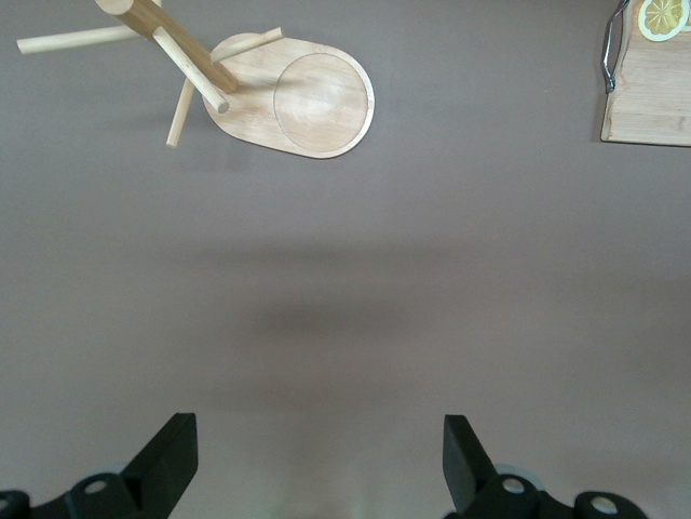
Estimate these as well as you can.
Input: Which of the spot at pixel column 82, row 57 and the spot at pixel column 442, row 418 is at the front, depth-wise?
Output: The spot at pixel column 82, row 57.
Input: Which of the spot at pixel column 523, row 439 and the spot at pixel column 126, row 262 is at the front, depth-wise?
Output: The spot at pixel column 126, row 262.
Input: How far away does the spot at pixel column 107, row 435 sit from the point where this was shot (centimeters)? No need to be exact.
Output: 63 cm.
